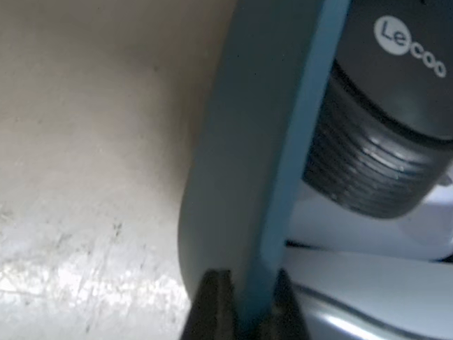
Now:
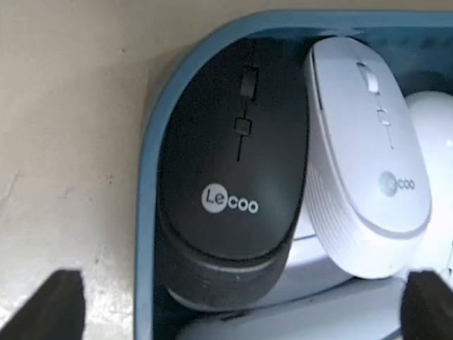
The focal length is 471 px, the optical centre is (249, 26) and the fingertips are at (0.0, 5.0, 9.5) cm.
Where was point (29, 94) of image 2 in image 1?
[27, 111]
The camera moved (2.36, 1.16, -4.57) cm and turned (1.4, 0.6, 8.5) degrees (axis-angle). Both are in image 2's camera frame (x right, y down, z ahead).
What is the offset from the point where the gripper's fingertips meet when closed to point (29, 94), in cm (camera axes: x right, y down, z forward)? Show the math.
Match in image 1: (27, 111)
Lens distortion: small
Corrected for the turn = (27, 111) rotated by (-1.4, -0.6, -8.5) degrees = (36, 156)
Disparity in y = 156 - 94 = 62 px
Pixels from centre = 156 - 26 = 130 px
Depth = (focal length * move down - pixels from centre * move ahead) / disparity = (471 * 1.16 - 130 * (-4.57)) / 62 = (546.36 - (-594.1)) / 62 = 1140.46 / 62 = 18.4 cm
Right of the camera ~ -8.6 cm
Down from the camera ~ 2.5 cm
Offset = (right, down, depth) - fingertips = (-8.6, 2.5, 18.4) - (0.0, 5.0, 9.5) = (-8.6, -2.5, 8.9) cm
Would closing now pinch that exact spot? no
